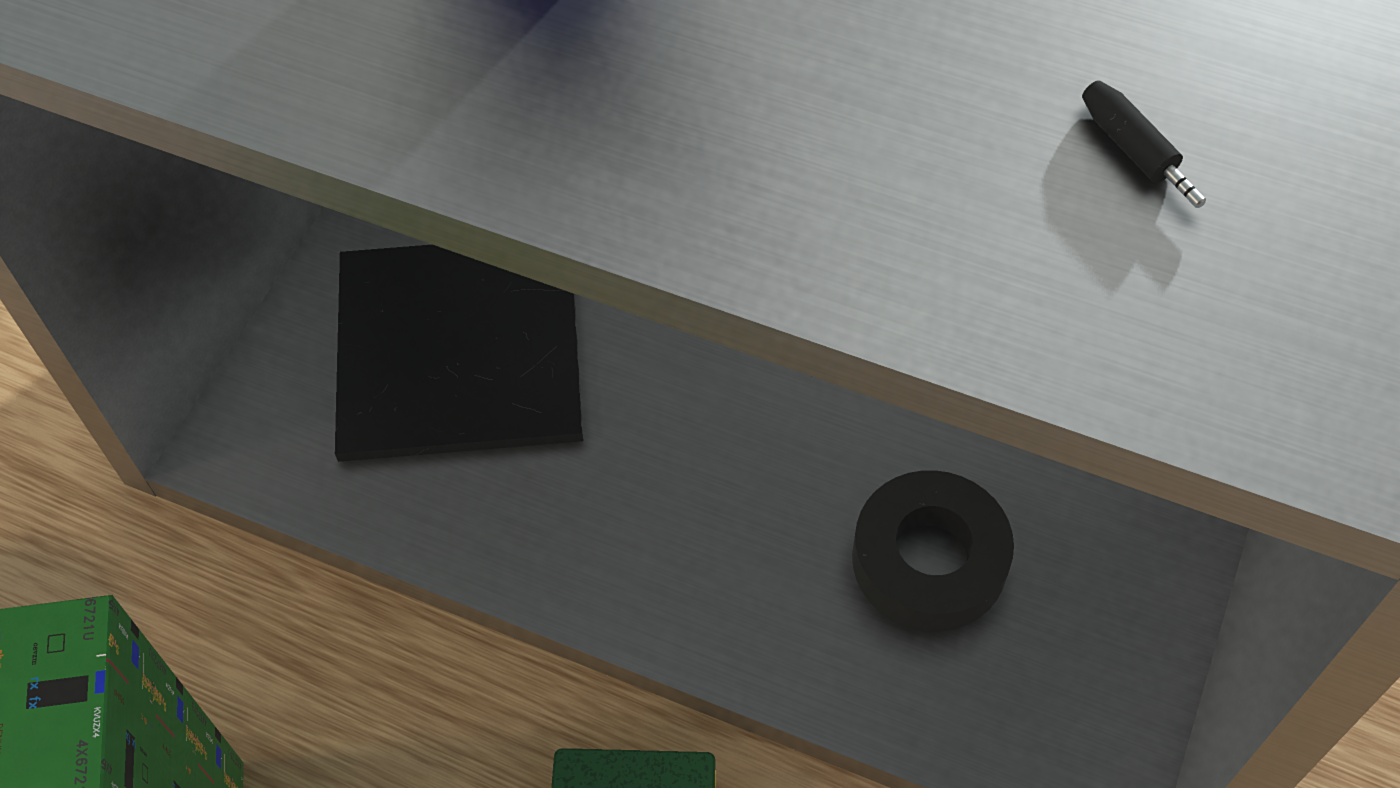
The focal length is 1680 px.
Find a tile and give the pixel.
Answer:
[450,356]

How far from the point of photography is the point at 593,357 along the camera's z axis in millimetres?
774

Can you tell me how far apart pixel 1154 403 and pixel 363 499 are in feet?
1.365

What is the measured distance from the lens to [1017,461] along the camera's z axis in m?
0.743

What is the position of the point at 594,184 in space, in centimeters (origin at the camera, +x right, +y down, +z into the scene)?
(-2.8, -5.6, 45.4)

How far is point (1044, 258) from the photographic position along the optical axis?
43.9cm

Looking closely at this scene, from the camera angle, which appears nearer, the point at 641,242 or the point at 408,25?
the point at 641,242

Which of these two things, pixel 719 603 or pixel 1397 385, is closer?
pixel 1397 385

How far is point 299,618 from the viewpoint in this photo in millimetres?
728

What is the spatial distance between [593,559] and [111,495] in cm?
22.5

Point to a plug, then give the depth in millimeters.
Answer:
[1138, 138], 447 millimeters

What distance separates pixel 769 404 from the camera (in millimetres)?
760

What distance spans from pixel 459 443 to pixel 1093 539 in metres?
0.279

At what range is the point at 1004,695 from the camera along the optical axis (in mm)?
689

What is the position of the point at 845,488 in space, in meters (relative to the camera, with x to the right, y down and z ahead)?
(0.064, 0.041, 0.738)

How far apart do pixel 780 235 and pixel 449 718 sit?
1.114 feet

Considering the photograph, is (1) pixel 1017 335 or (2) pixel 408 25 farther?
(2) pixel 408 25

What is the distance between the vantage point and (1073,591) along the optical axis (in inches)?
28.01

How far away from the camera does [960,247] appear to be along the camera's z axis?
1.448 ft
